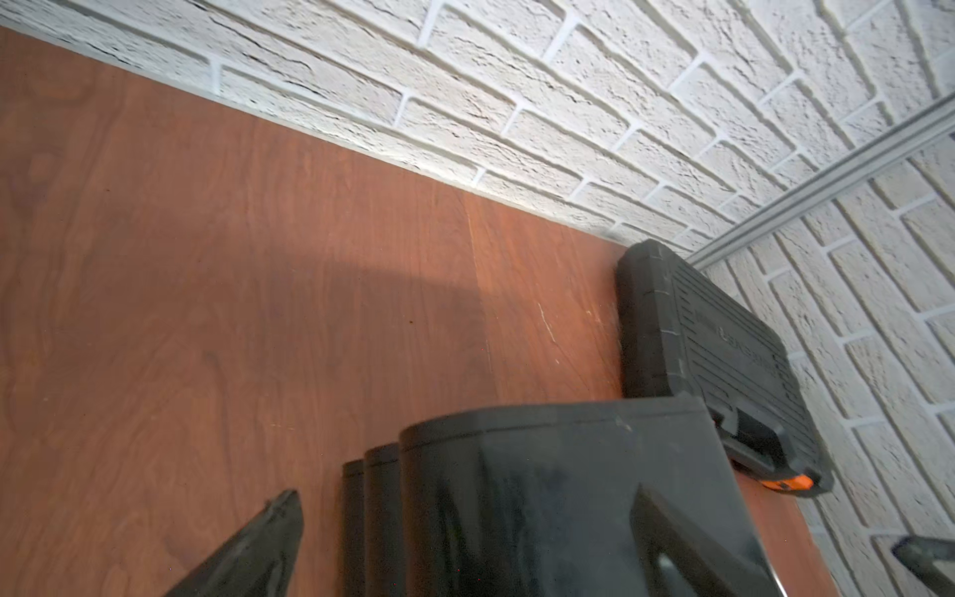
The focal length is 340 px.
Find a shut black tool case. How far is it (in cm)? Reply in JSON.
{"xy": [722, 362], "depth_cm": 46.8}
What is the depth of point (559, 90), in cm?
40.4
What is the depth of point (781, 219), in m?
0.634
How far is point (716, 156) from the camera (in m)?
0.528
